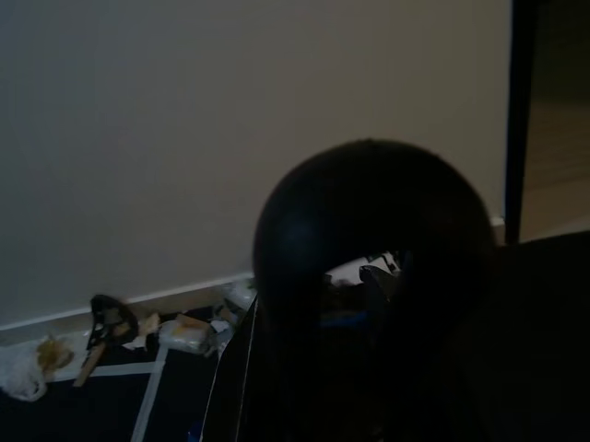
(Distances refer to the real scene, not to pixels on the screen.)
1. Give me the direct distance from the spot at pixel <22, 355> to the spot at pixel <572, 201>.
1508 mm
2. What distance is the spot at pixel <220, 251> from the camera at?
874 mm
3. depth of the spot at pixel <572, 201>
824 mm
4. Of the two, the spot at pixel <352, 65> and the spot at pixel <22, 355>, which one is farther back?
The spot at pixel <22, 355>
5. How much distance separates the camera from the spot at pixel <346, 21>?
531 mm
6. Estimate how far from the lens the spot at pixel <95, 332> is.
1059 mm
